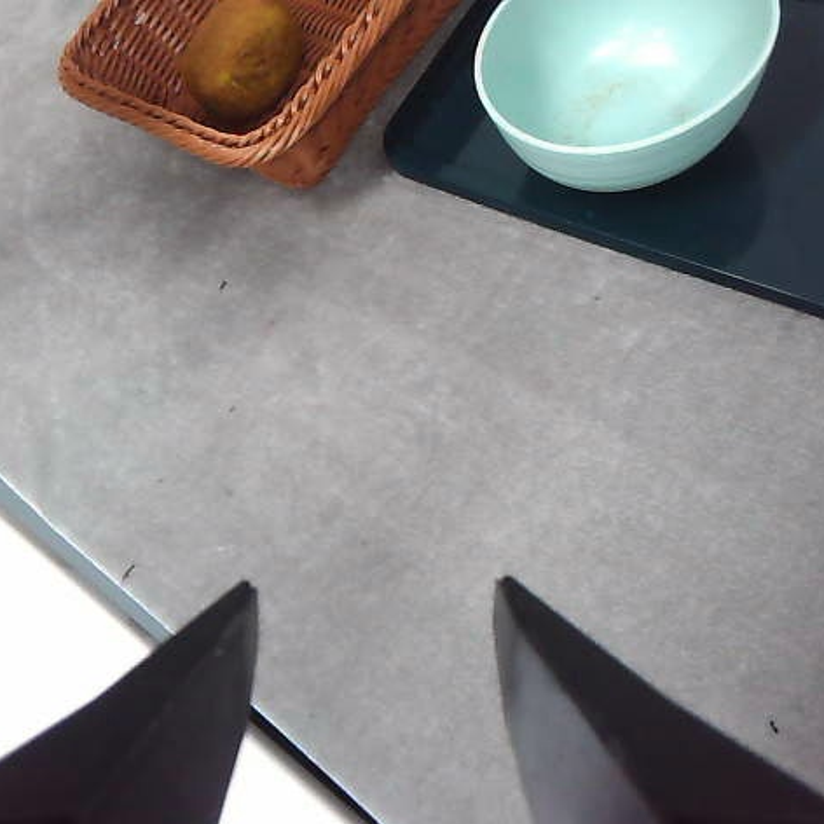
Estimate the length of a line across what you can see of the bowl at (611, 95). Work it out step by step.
Physical size: about 10.4 cm
Edges: (479, 96), (753, 96)
Size in pixels = 753 - 479 = 274 px
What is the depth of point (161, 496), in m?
0.383
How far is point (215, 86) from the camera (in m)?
0.427
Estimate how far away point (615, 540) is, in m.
0.302
